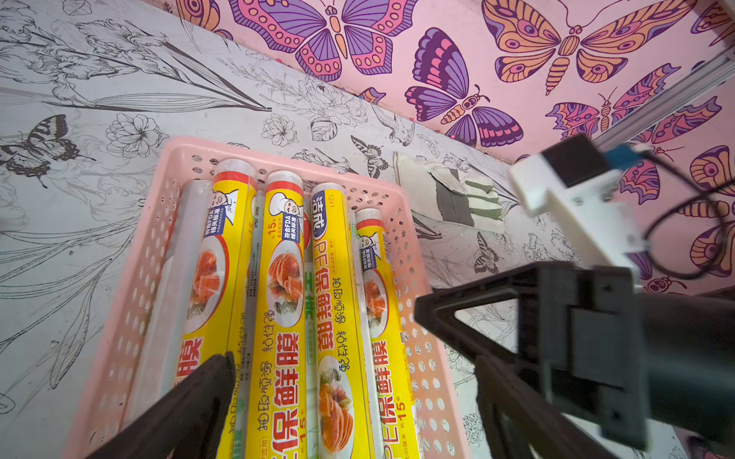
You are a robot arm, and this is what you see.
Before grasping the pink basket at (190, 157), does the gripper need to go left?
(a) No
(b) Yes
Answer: b
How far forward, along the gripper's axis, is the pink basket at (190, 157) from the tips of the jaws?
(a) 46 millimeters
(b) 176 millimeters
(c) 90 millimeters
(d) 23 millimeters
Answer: b
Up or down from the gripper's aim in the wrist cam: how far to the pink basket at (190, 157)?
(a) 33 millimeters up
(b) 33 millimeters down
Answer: a
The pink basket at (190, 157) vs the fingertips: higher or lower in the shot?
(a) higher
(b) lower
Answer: a
